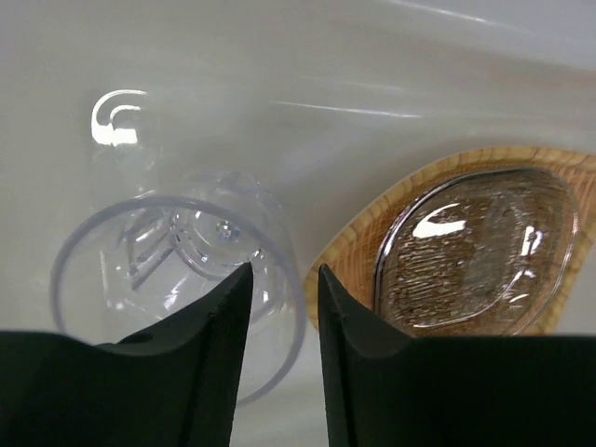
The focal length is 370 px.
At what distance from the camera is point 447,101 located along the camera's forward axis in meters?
0.221

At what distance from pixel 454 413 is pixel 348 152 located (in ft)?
0.643

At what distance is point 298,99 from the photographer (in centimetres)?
19.8

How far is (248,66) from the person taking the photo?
0.185m

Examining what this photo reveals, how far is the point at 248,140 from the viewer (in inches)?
7.82

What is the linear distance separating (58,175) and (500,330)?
0.310 m

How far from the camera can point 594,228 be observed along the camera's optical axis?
247 millimetres

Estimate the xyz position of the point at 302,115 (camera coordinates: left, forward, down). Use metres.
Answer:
(-0.002, 0.202, -0.062)

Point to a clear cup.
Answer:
(178, 252)

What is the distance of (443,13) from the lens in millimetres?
204

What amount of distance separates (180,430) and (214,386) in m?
0.014

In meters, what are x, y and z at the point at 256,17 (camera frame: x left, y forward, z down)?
(0.020, 0.179, -0.103)

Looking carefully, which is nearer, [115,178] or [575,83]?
[115,178]

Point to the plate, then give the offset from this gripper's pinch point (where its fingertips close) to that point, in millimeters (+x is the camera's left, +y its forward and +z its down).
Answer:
(368, 237), offset (-48, 69, -10)

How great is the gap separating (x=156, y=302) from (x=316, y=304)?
95 millimetres

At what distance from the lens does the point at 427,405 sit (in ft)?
0.099

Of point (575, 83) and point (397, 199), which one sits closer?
point (397, 199)

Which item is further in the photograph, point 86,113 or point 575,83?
point 575,83

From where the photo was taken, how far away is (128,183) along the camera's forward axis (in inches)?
7.39
